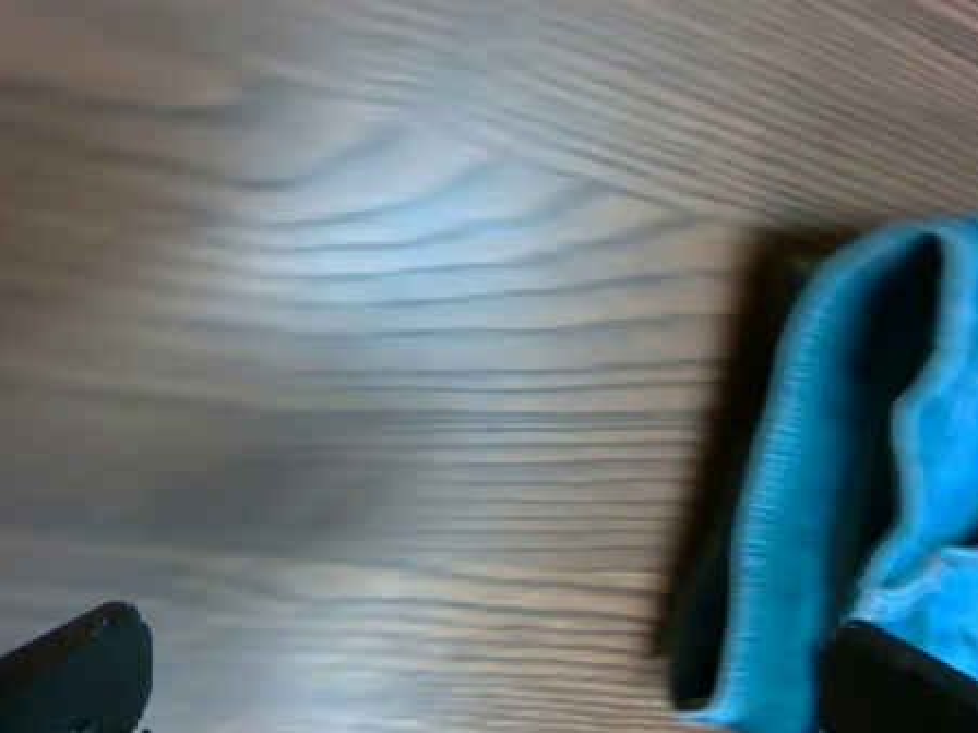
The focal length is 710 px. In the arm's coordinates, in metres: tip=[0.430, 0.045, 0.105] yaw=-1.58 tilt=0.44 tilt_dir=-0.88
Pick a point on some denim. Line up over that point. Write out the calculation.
Denim: pixel (959, 513)
Going straight down, the gripper lands at: (349, 446)
Error right in the picture ≈ 0.211 m
Error up in the picture ≈ -0.034 m
Picture right, in the arm's axes = (cos(yaw), sin(yaw)) = (cos(-1.58), sin(-1.58)) = (-0.009, -1.000)
Picture up, in the arm's axes = (-sin(yaw), cos(yaw)) = (1.000, -0.009)
Move = error right · picture right + error up · picture up = 0.211 · (-0.009, -1.000) + (-0.034) · (1.000, -0.009) = (-0.036, -0.211) m
Target = tip + move = (0.430, 0.045) + (-0.036, -0.211) = (0.394, -0.166) m
Length of the move = √((-0.036)² + (-0.211)²) = 0.214 m
Lined up before the move (within 0.02 m)? 0.214 ≥ 0.02, so no
